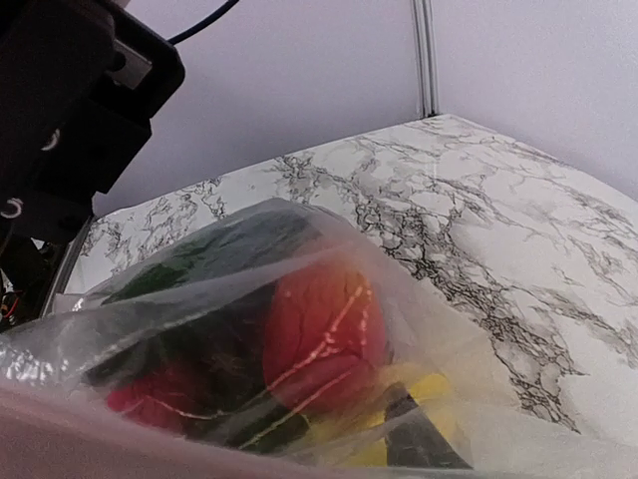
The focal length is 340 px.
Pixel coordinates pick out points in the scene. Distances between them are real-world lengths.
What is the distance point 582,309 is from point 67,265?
59.7cm

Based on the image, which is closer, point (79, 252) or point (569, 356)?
point (569, 356)

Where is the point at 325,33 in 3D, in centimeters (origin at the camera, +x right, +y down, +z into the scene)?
(2.7, -37.3, 55.6)

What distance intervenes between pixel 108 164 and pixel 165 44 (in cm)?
3.8

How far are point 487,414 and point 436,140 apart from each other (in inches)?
17.59

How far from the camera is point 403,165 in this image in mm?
460

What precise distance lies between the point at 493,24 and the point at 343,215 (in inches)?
16.83

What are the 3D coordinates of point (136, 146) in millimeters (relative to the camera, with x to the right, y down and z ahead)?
(-50, -26, 88)

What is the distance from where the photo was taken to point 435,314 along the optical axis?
0.801 feet

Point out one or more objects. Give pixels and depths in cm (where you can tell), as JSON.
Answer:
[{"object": "dark green cucumber", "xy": [204, 263]}, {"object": "yellow pepper", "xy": [431, 387], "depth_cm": 19.6}, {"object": "red tomato", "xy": [319, 340]}]

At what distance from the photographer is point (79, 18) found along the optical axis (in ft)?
0.137

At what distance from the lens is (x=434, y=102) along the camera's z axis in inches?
26.84

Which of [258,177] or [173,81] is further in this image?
[258,177]

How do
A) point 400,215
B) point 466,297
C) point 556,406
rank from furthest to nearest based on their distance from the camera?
point 400,215 > point 466,297 > point 556,406

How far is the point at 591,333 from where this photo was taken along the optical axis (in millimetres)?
191

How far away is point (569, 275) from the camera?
24.0cm

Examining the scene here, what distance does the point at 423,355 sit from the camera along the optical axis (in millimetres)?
215

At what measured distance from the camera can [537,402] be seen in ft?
0.546
